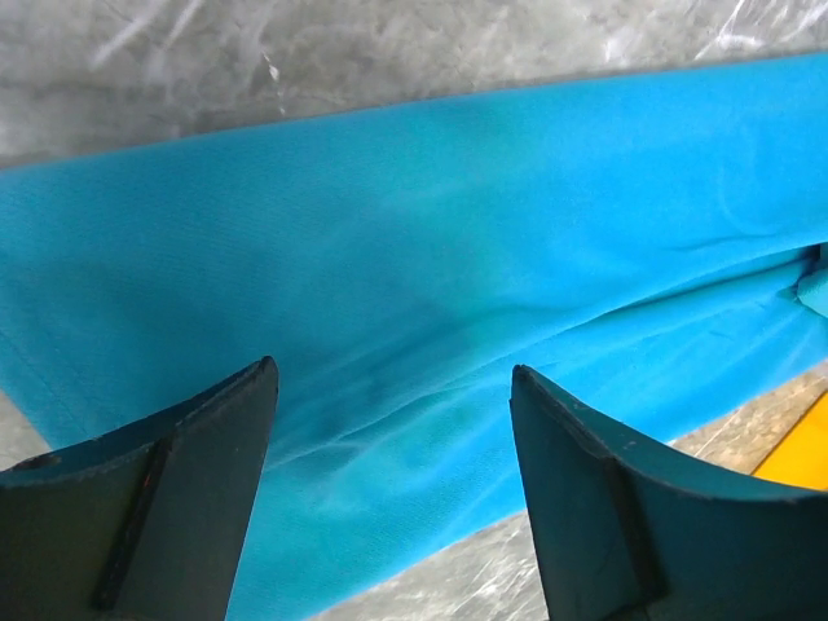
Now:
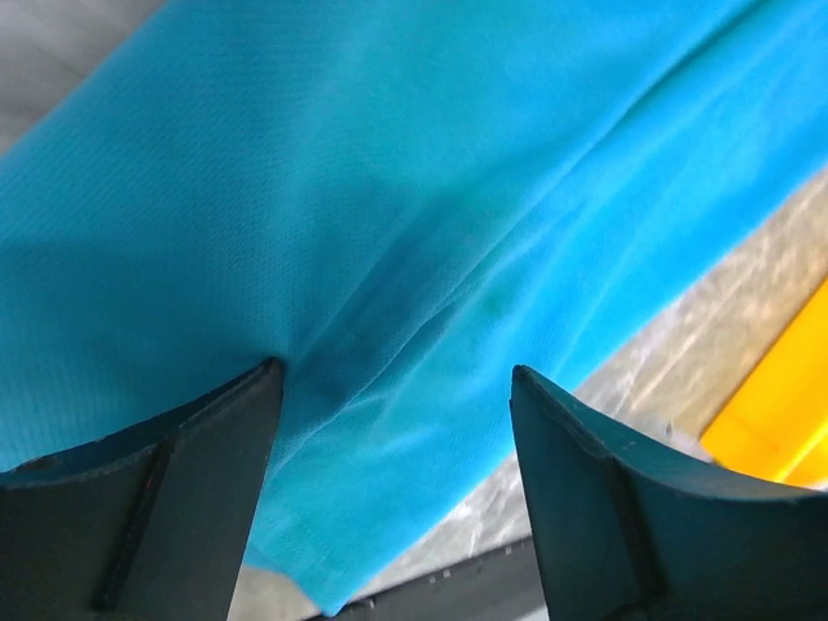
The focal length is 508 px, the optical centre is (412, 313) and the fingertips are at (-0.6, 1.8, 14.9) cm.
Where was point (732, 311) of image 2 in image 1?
[712, 453]
